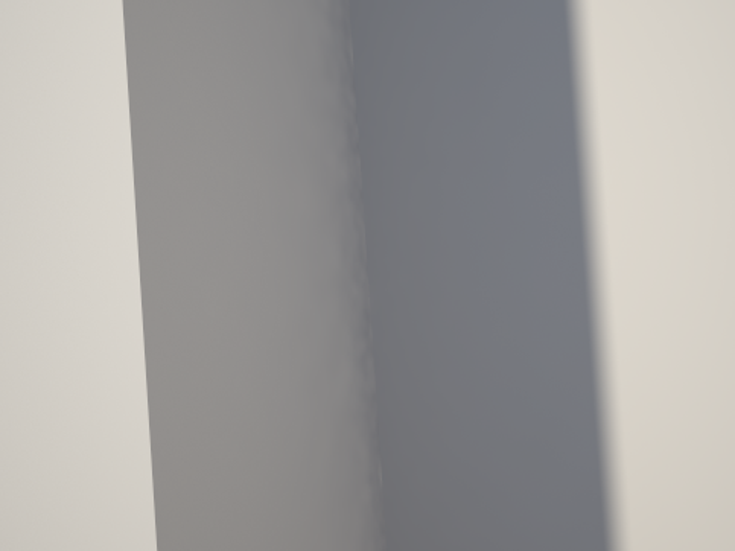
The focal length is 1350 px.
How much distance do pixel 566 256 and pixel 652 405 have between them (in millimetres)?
90

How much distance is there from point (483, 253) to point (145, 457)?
9.4 inches

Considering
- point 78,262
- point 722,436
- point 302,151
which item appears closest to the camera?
point 78,262

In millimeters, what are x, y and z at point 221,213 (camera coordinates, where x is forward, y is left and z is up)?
(647, 70, 29)

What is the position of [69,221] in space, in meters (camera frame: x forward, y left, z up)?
(0.61, 0.13, 0.02)

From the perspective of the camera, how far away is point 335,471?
2.36 feet

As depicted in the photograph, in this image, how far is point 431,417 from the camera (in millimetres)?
750

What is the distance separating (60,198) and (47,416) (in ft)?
0.32

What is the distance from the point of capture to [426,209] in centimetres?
75

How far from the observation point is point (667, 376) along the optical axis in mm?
687

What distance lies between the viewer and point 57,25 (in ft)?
2.01

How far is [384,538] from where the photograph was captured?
2.49ft

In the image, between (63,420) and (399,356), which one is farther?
(399,356)

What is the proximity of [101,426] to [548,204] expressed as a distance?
0.88 feet

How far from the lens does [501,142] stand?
0.73 metres

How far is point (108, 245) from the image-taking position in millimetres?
595

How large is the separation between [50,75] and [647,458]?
0.35 m

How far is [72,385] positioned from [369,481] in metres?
0.21

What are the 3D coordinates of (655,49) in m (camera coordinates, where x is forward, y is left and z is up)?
(0.69, -0.15, 0.12)

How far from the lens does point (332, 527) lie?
711mm

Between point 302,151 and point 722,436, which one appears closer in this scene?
point 722,436

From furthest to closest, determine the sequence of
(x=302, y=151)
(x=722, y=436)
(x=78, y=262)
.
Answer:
(x=302, y=151), (x=722, y=436), (x=78, y=262)
